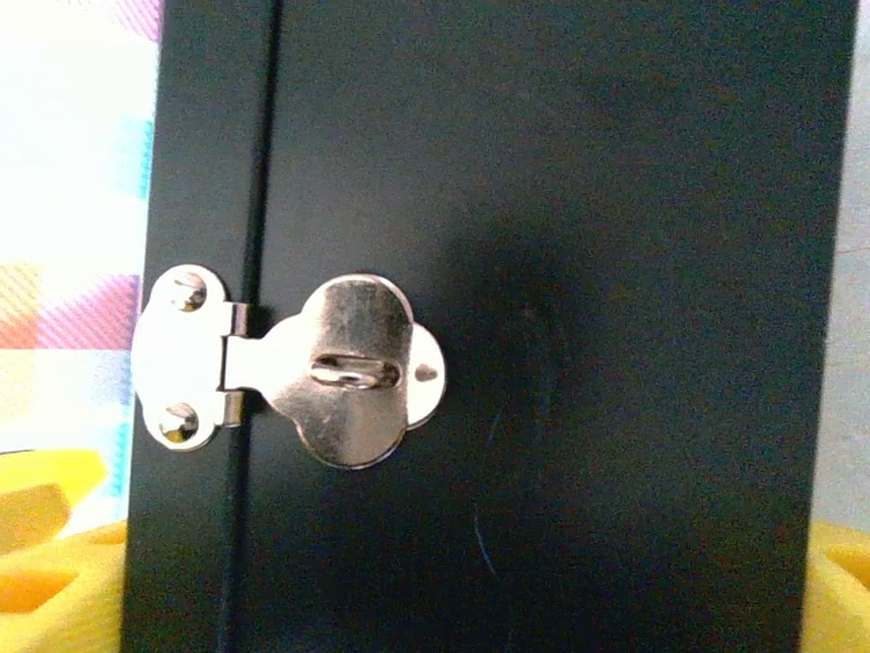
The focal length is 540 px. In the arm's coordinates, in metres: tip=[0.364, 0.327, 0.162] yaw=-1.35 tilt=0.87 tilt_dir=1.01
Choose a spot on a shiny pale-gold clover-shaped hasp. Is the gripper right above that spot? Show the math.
Shiny pale-gold clover-shaped hasp: at (313, 367)
Spot straight below the gripper: (437, 529)
Gap right in the picture: about 0.003 m
Gap up in the picture: about 0.027 m
Picture right, in the arm's axes = (cos(yaw), sin(yaw)) = (cos(-1.35), sin(-1.35)) = (0.219, -0.976)
Picture up, in the arm's axes = (-sin(yaw), cos(yaw)) = (0.976, 0.219)
Move = gap right * picture right + gap up * picture up = 0.003 * (0.219, -0.976) + 0.027 * (0.976, 0.219) = (0.027, 0.003) m
Goal = tip + move = (0.364, 0.327) + (0.027, 0.003) = (0.391, 0.330) m
Length of the move = sqrt(0.027^2 + 0.003^2) = 0.027 m
Lined up (within 0.02 m)? 0.027 >= 0.02, so no
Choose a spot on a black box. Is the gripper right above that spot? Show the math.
Black box: at (585, 274)
Spot straight below the gripper: (437, 529)
Gap right in the picture: about 0.033 m
Gap up in the picture: about 0.039 m
Picture right, in the arm's axes = (cos(yaw), sin(yaw)) = (cos(-1.35), sin(-1.35)) = (0.219, -0.976)
Picture up, in the arm's axes = (-sin(yaw), cos(yaw)) = (0.976, 0.219)
Move = gap right * picture right + gap up * picture up = 0.033 * (0.219, -0.976) + 0.039 * (0.976, 0.219) = (0.045, -0.024) m
Goal = tip + move = (0.364, 0.327) + (0.045, -0.024) = (0.409, 0.303) m
Length of the move = sqrt(0.045^2 + (-0.024)^2) = 0.051 m
Lined up (within 0.02 m)? 0.051 >= 0.02, so no
